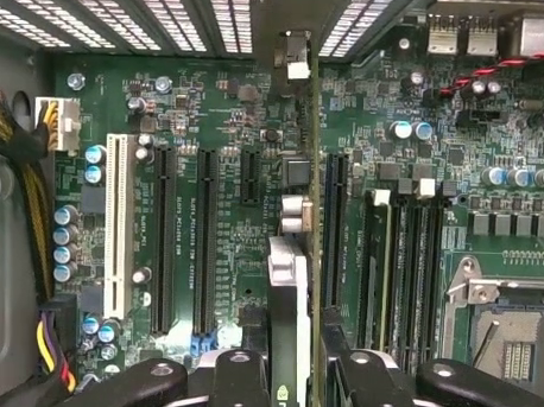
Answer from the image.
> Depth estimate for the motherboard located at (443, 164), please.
About 0.227 m.
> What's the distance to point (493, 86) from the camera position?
About 0.212 m.
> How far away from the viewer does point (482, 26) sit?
About 0.205 m.
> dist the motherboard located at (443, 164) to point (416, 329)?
About 0.082 m.
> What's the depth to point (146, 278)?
About 0.224 m.
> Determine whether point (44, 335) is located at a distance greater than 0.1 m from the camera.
Yes.
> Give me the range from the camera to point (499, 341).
About 0.235 m.
